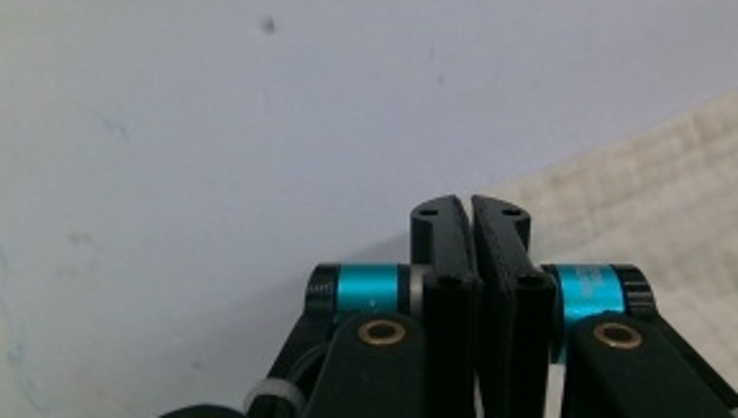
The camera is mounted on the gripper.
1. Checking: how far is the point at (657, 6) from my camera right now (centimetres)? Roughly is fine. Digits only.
21
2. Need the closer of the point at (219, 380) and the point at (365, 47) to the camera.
point at (219, 380)
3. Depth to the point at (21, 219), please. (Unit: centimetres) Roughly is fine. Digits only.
14
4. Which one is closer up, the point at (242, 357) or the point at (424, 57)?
point at (242, 357)
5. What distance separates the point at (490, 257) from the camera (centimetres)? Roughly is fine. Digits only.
9
